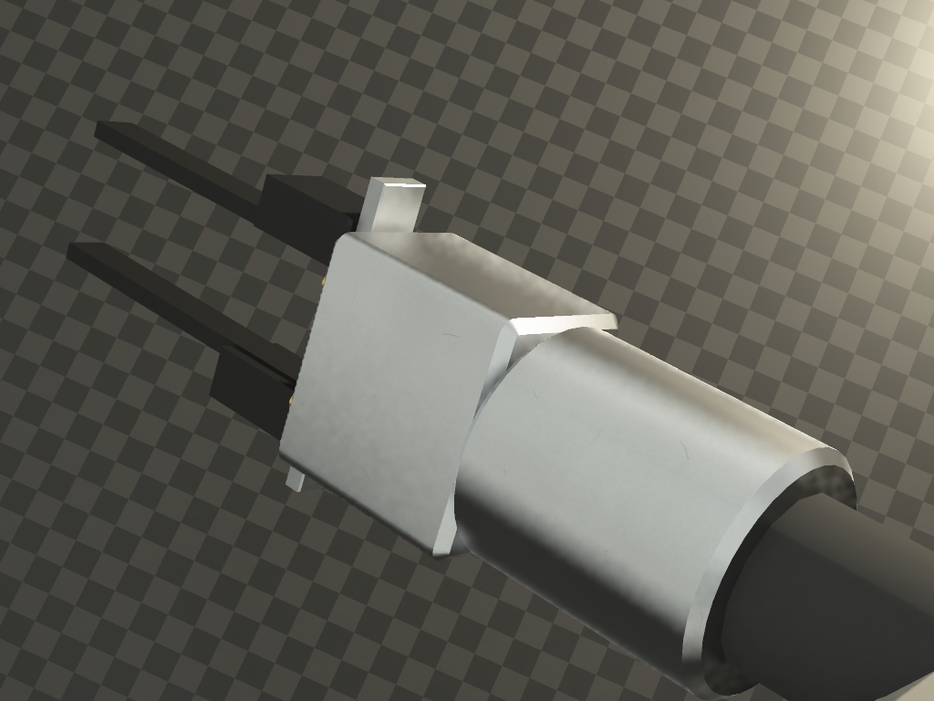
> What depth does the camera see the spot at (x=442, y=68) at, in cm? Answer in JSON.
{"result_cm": 81.3}
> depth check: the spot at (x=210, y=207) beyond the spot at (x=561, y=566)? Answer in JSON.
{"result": true}
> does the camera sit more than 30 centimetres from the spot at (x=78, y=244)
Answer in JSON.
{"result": true}
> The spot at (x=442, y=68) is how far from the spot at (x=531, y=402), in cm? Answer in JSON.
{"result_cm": 41.5}
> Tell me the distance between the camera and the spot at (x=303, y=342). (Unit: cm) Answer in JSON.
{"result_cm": 77.7}
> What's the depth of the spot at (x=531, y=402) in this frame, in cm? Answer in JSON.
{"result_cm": 42.2}
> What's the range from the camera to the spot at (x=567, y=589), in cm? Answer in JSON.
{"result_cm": 41.6}
